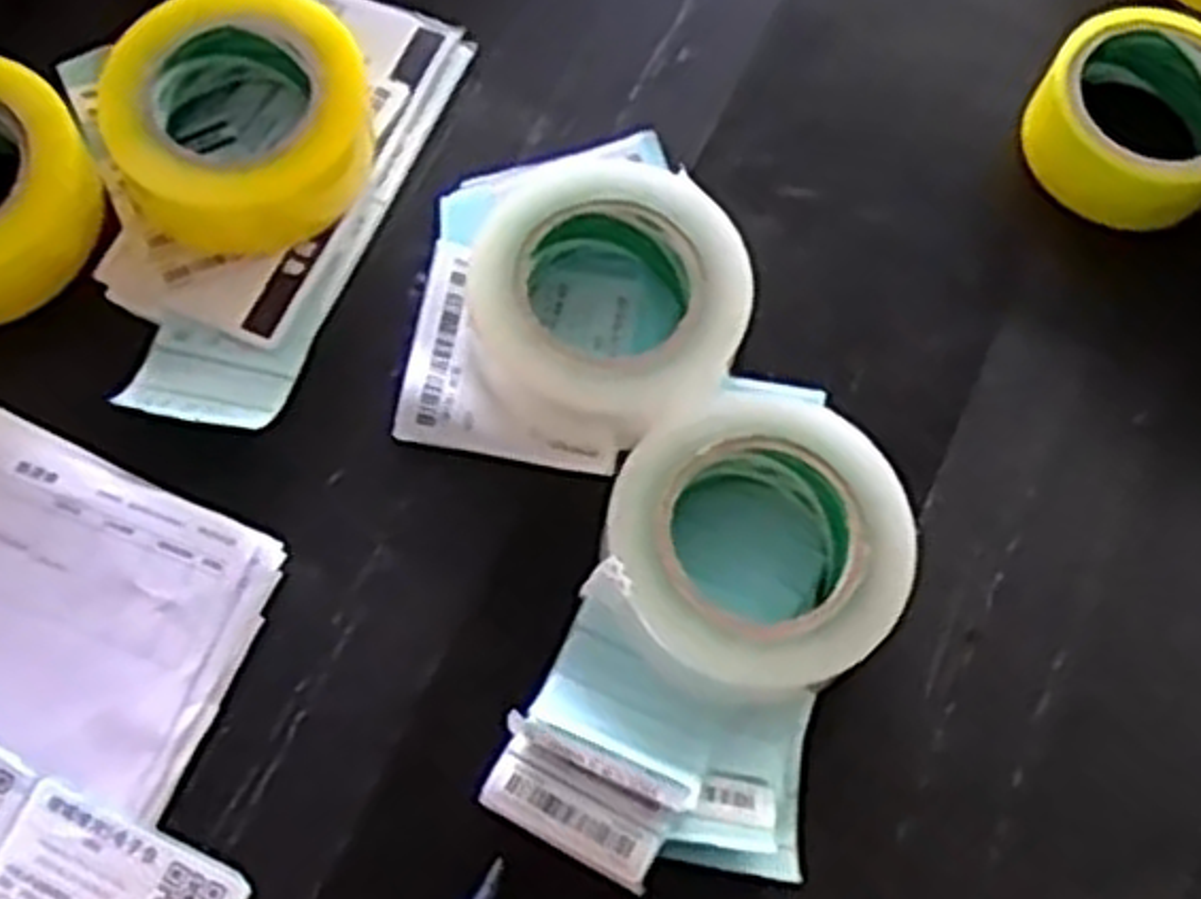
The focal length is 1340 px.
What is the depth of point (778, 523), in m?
0.536
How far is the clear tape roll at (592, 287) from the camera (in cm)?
60.5
